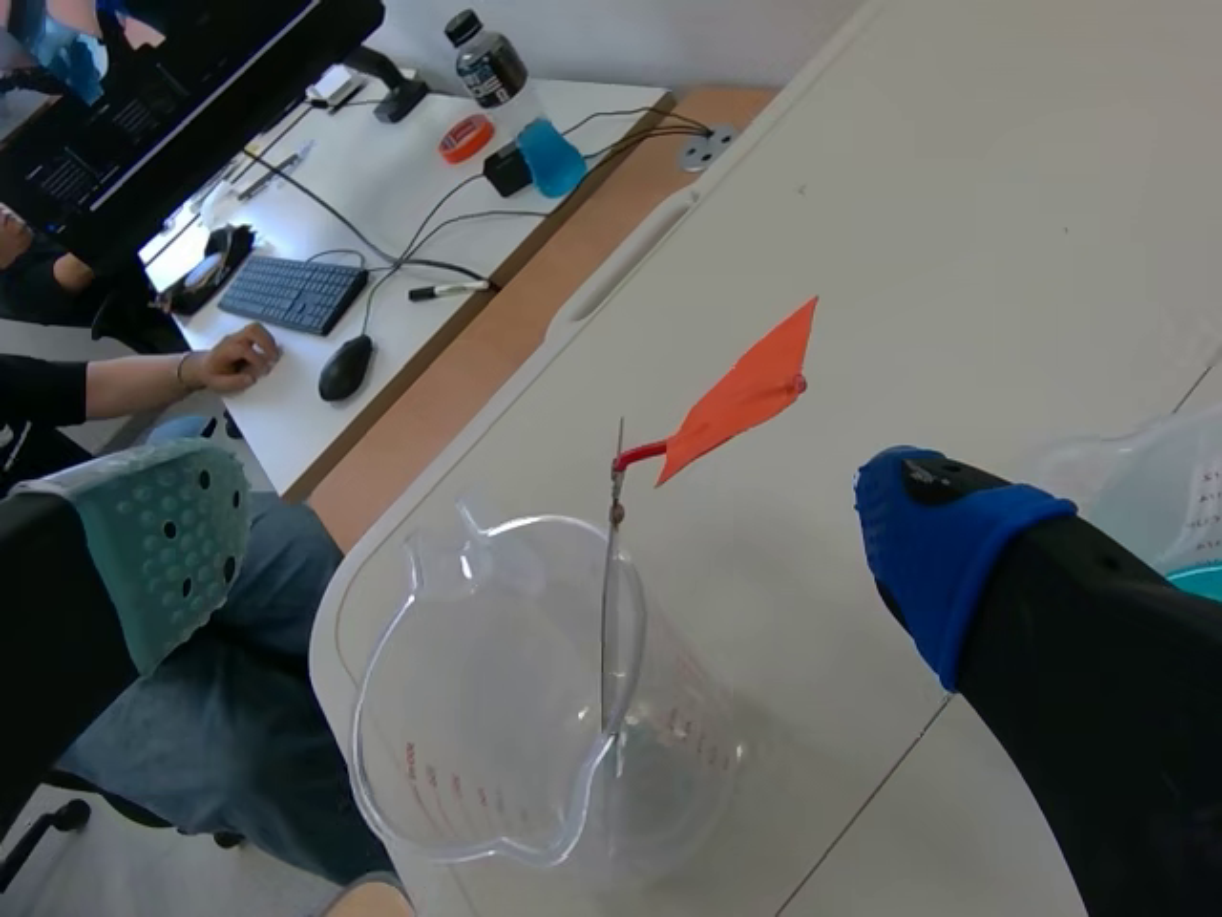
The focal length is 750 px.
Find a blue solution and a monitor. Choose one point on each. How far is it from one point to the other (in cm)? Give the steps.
Blue solution: pixel (554, 161), depth ≈ 90.6 cm
Monitor: pixel (128, 96), depth ≈ 103.7 cm
Offset in the image plane ≈ 63.0 cm
Depth offset = 103.7 - 90.6 = 13.1 cm
Distance = sqrt(offset in the image plane^2 + depth offset^2) = sqrt(63.0^2 + 13.1^2) = 64.3 cm
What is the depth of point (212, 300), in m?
1.321
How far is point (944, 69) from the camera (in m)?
0.385
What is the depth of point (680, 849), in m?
0.241
